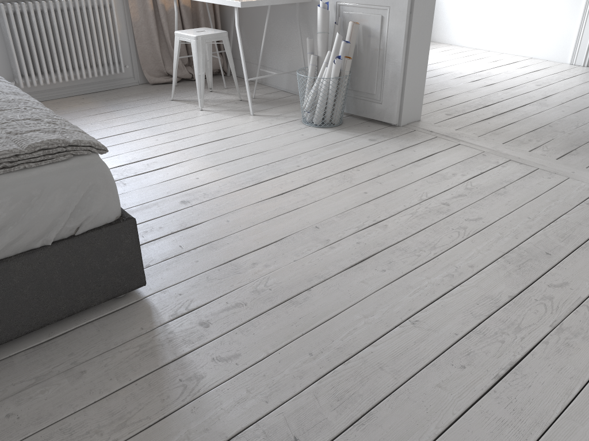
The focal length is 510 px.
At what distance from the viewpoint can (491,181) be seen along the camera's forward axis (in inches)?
109

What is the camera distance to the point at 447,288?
74.8 inches

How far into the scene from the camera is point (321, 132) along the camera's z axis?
343cm

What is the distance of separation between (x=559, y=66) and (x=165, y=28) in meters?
3.96

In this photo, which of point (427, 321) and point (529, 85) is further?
point (529, 85)

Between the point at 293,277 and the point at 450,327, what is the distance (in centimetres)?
60

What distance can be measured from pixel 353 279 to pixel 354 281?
1cm

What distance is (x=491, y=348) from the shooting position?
1.62 metres

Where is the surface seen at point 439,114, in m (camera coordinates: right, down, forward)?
(1.08, -0.78, 3.81)

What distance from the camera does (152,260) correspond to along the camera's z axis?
206 cm

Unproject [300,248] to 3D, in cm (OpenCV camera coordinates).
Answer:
(3, 12, 214)

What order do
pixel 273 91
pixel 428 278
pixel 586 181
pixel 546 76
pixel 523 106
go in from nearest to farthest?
1. pixel 428 278
2. pixel 586 181
3. pixel 523 106
4. pixel 273 91
5. pixel 546 76

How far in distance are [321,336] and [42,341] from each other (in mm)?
901

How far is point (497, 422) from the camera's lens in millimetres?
1372

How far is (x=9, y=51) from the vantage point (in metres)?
3.78

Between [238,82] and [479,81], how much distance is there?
2.23 metres

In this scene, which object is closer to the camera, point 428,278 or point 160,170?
point 428,278

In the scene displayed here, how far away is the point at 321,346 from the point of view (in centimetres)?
163

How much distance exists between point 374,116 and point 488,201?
130 cm

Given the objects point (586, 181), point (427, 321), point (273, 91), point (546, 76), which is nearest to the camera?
point (427, 321)

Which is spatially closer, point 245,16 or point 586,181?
point 586,181

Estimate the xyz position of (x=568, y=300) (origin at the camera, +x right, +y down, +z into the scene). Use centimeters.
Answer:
(99, 29, 184)

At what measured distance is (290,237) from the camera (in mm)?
2223
